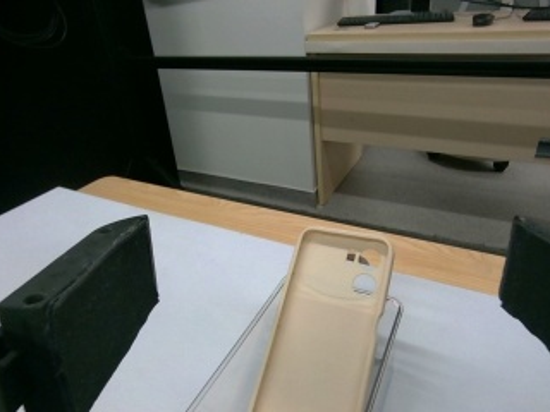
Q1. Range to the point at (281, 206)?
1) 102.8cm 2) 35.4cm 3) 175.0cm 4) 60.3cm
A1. 3

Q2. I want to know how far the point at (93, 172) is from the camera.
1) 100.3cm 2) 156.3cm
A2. 2

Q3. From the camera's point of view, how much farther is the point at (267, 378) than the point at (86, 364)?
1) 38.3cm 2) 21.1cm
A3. 2

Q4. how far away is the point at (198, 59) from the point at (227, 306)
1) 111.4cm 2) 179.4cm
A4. 1

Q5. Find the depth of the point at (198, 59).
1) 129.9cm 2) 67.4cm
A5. 1

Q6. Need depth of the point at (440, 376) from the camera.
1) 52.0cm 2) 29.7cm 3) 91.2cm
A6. 2

